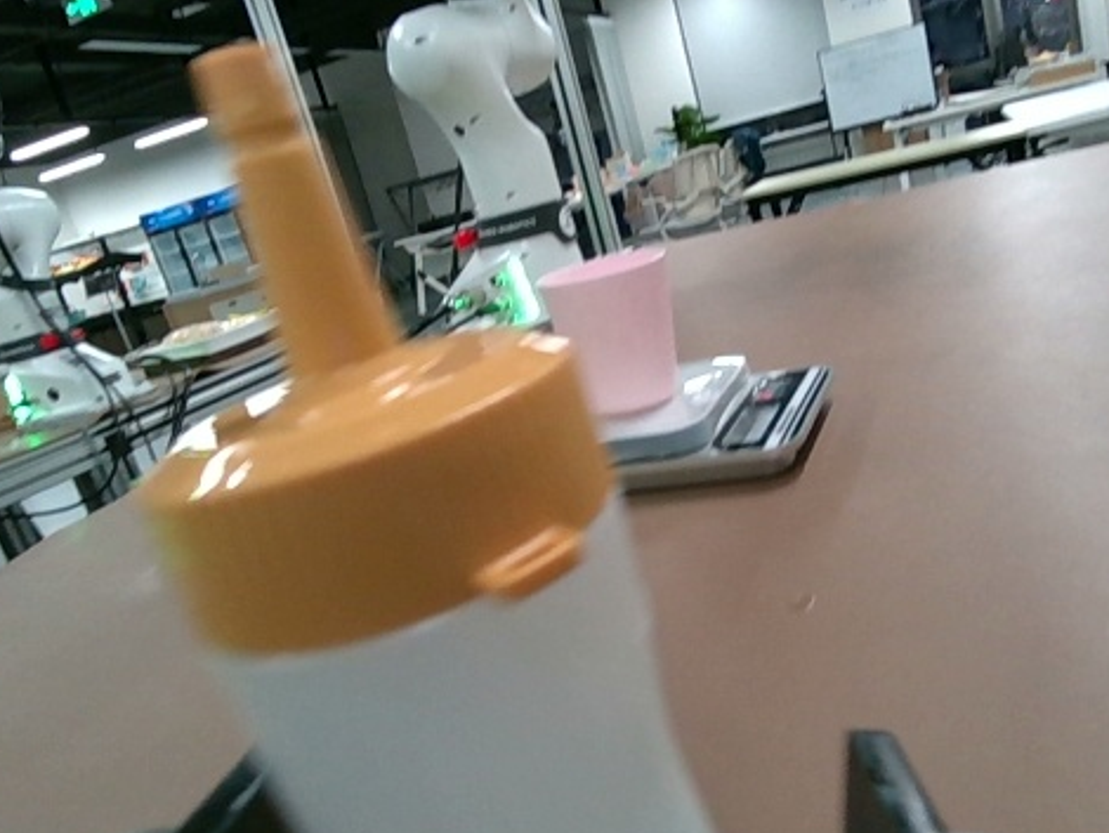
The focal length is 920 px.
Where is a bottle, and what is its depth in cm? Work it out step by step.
Position in the image: (458, 723)
Endpoints: (190, 617), (609, 477)
Apparent size = √((609 − 190)² + (617 − 477)²) = 442 px
True size ≈ 4.4 cm
Depth = focal length × true size / apparent size = 920 × 4.4 / 442 = 9.2 cm
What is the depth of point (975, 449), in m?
0.451
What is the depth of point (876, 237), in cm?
116.4
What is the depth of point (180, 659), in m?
0.451
